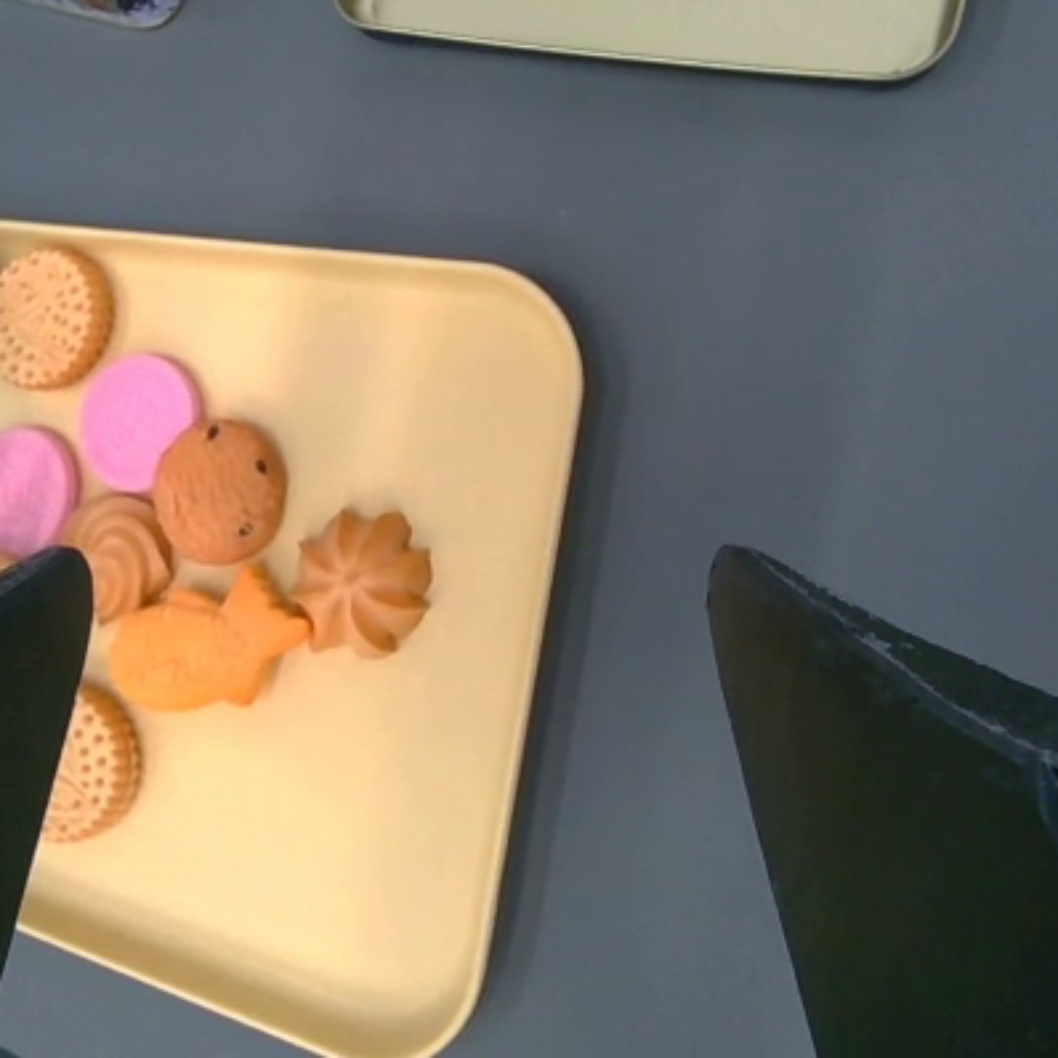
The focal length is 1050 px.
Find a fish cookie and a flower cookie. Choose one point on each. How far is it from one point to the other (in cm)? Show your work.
Fish cookie: at (198, 647), depth ≈ 30.8 cm
Flower cookie: at (365, 580), depth ≈ 29.6 cm
Gap in the image plane ≈ 5.5 cm
Depth gap = 30.8 − 29.6 = 1.2 cm
Total distance = √(gap in the image plane² + depth gap²) = √(5.5² + 1.2²) = 5.6 cm
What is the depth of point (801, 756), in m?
0.114
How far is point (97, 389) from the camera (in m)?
0.337
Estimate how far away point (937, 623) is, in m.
0.253
